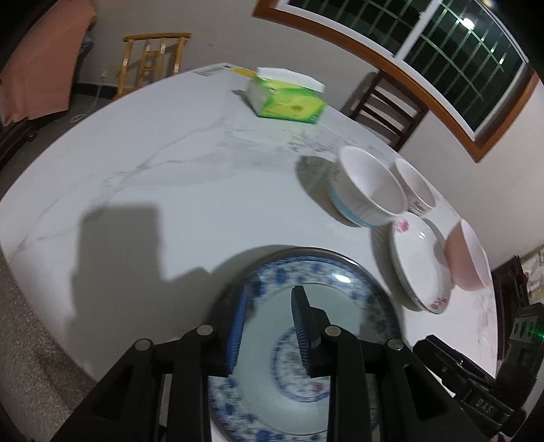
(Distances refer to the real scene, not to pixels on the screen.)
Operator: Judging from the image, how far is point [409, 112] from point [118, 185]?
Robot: A straight line from point [409, 112] to point [118, 185] would be 123.2 centimetres long.
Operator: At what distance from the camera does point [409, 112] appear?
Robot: Point [409, 112] lies at roughly 76.7 centimetres from the camera.
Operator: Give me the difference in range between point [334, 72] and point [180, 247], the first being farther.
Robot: Behind point [180, 247], at a greater camera distance, sits point [334, 72], by 59.6 centimetres.
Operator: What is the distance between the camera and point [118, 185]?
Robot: The distance from the camera to point [118, 185] is 18.3 centimetres.
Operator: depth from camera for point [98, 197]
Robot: From where the picture was taken, point [98, 197] is about 16.8 centimetres away.
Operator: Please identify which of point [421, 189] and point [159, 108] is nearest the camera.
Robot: Of point [421, 189] and point [159, 108], the lower depth value goes to point [159, 108].
